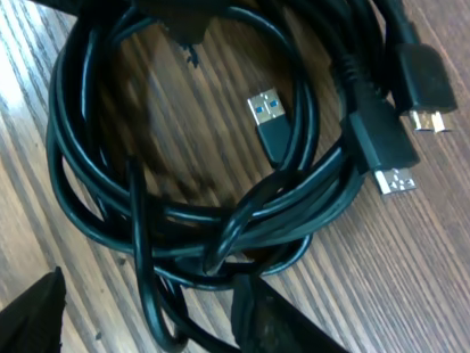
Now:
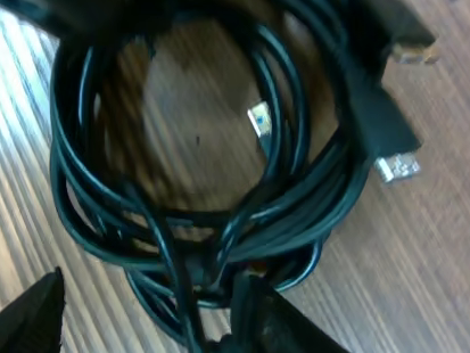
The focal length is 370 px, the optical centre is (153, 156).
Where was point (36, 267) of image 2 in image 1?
hidden
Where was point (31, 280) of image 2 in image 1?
[105, 253]
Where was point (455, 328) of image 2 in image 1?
out of view
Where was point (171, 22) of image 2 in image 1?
moved
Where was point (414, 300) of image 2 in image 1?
out of view
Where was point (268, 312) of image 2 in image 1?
on the gripper
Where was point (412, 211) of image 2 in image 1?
out of view
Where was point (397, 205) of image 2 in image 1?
out of view
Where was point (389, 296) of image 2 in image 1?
out of view
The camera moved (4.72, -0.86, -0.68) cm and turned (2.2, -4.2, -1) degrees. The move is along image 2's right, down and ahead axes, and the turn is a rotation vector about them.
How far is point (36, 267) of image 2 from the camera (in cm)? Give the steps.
Match in image 1: hidden, so can't triangulate
Depth by eye: about 17.4 cm
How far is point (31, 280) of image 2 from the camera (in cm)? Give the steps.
Match in image 1: (105, 253)
Lens distortion: small
With the camera's turn undone = (105, 253) rotated by (-2.2, 4.2, 1) degrees = (130, 267)
Parallax in x = 130 - 31 = 99 px
Pixels from centre = 130 - 153 = -23 px
Depth = (focal length * move right - pixels from centre * move ahead) / parallax = (370 * 4.72 - (-23) * (-0.68)) / 99 = (1746.4 - 15.64) / 99 = 1730.76 / 99 = 17.5 cm
